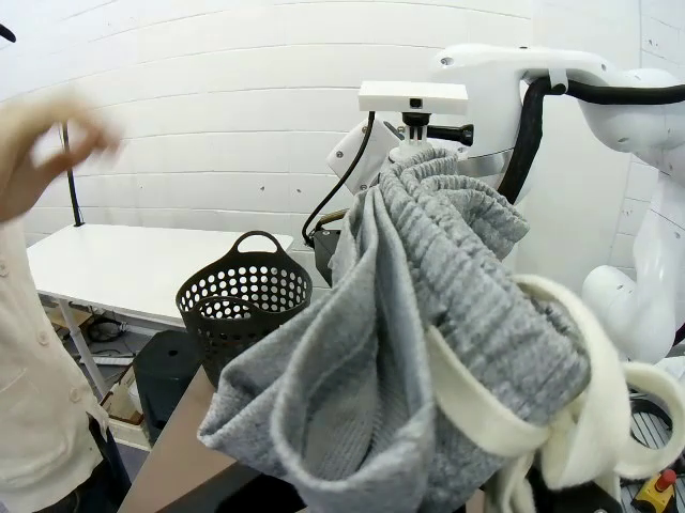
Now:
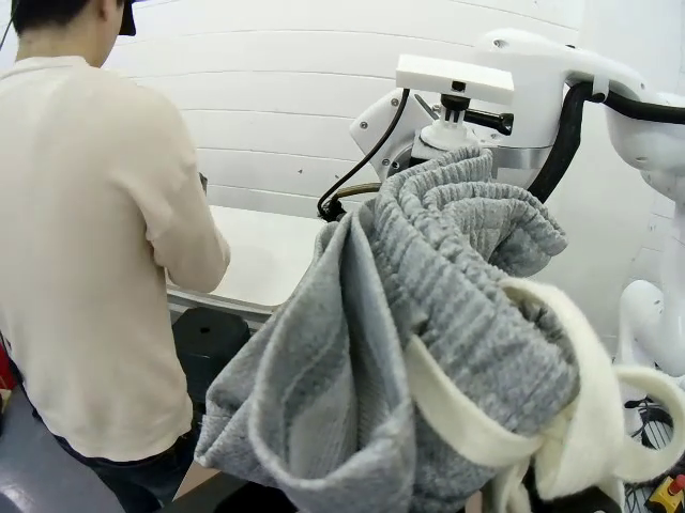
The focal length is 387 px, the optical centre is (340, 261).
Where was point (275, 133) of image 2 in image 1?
[234, 152]
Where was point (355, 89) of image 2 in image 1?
[309, 101]
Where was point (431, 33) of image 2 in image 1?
[380, 38]
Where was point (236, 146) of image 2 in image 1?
[197, 169]
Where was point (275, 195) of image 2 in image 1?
[239, 214]
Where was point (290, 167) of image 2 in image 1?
[252, 185]
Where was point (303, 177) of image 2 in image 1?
[265, 194]
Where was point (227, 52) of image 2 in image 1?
[182, 77]
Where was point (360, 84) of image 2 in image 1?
[313, 97]
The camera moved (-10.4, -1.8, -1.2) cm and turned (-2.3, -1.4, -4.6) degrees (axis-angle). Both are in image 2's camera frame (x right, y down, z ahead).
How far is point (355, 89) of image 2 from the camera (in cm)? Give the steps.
In image 1: (309, 101)
Lens distortion: too large to triangulate
Depth ≈ 153.7 cm
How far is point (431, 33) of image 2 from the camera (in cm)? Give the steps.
In image 1: (380, 38)
Lens distortion: too large to triangulate
Depth ≈ 139.2 cm
